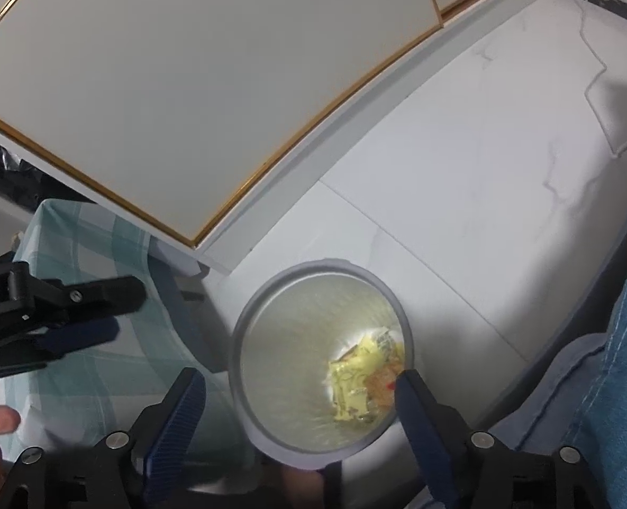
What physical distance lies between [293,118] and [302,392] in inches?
18.74

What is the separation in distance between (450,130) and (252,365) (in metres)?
0.586

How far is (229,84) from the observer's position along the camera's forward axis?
0.466 m

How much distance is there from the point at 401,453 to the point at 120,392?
39.8cm

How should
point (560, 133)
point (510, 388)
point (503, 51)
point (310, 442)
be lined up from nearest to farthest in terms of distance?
point (510, 388), point (310, 442), point (560, 133), point (503, 51)

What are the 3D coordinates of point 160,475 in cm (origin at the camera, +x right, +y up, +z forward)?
(-4.1, -5.8, 6.5)

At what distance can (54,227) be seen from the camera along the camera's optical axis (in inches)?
14.98

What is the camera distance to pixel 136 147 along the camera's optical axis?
1.436 feet

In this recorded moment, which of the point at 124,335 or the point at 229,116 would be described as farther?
the point at 229,116

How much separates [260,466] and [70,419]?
26.1 centimetres

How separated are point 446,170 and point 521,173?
5.87 inches

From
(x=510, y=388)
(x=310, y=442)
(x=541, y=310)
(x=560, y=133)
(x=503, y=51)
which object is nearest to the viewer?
(x=510, y=388)

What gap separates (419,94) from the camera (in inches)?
27.09

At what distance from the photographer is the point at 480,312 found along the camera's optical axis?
1.494ft

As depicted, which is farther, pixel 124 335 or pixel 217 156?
pixel 217 156

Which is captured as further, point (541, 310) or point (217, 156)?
point (217, 156)

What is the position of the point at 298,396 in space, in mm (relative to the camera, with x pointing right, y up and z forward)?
(-19, -192, 414)

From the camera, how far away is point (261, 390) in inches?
13.77

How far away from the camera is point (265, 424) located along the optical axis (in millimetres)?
306

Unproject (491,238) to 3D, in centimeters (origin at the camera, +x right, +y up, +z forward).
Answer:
(29.7, 3.2, 49.0)

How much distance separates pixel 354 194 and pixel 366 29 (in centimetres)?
34.9

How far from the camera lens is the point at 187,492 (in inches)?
9.72

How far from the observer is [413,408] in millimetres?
92
